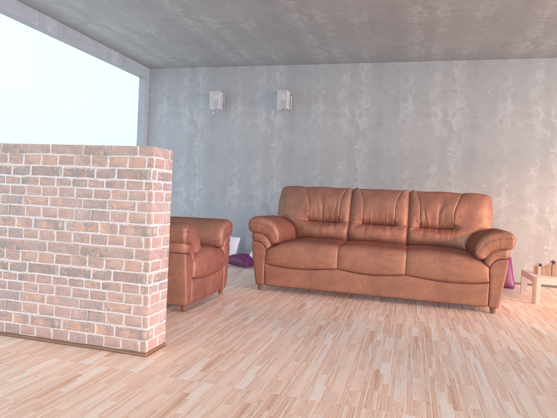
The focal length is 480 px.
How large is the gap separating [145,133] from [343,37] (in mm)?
3003

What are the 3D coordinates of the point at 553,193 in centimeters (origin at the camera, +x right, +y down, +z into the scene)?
(297, -17, 521)

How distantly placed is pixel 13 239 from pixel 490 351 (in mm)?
2760

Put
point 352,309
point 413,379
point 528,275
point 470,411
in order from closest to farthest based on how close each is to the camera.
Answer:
point 470,411 < point 413,379 < point 352,309 < point 528,275

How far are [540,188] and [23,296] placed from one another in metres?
5.03

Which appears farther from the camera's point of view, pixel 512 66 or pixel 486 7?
pixel 512 66

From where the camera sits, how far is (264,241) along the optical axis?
425 centimetres

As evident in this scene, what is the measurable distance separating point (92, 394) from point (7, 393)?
332 millimetres

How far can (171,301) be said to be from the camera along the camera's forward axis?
11.0ft

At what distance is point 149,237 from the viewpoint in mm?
2415

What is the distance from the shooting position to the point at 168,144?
6418 mm

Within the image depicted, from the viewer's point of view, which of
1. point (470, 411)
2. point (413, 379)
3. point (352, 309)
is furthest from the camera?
point (352, 309)

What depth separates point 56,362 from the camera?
2.29 m

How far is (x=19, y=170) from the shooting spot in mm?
2620

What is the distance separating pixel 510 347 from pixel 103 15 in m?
4.38

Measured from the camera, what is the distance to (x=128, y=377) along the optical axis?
2144 mm

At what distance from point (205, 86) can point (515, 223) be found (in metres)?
4.08

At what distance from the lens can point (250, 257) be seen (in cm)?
563

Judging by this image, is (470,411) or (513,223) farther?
(513,223)

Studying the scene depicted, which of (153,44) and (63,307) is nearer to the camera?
(63,307)

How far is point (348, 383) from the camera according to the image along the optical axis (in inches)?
86.8

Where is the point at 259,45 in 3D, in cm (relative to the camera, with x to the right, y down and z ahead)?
(-21, -178, 525)

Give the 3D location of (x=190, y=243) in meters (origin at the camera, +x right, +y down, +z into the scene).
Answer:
(-0.61, 0.24, 3.35)
